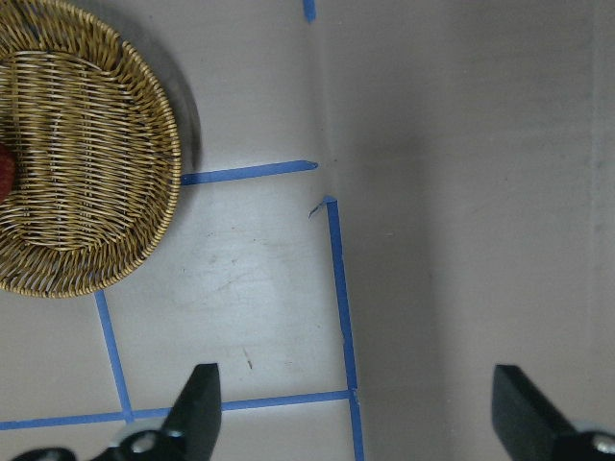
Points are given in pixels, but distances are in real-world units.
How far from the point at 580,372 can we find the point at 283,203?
34.2 centimetres

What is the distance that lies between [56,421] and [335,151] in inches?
16.05

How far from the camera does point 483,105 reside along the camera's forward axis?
391 mm

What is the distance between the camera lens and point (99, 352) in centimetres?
45.1

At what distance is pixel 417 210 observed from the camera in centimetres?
41.3

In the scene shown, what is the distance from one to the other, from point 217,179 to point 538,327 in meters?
0.342

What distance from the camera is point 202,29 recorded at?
1.255 ft

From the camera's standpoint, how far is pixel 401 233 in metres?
0.418

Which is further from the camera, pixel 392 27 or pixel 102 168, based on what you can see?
pixel 102 168

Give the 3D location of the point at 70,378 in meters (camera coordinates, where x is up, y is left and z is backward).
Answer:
(-0.154, 0.249, -0.458)

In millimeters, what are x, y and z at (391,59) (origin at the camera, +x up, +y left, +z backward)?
(148, -69, -384)

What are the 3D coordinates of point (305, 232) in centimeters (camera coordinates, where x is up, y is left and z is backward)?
(-0.3, 0.6, -42.0)

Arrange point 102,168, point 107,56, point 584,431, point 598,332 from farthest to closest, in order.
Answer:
point 598,332 → point 102,168 → point 107,56 → point 584,431

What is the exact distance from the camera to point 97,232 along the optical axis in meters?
0.420

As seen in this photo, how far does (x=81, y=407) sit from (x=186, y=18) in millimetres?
401

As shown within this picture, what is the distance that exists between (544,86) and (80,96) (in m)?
0.407

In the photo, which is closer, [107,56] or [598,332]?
[107,56]

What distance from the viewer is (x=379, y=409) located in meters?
0.460

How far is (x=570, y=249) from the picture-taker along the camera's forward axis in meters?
0.417

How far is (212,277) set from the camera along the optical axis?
43.2 centimetres

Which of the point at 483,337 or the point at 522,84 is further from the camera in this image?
the point at 483,337

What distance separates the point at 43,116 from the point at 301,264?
0.878 feet

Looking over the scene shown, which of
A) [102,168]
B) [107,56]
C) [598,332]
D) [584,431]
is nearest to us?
[584,431]
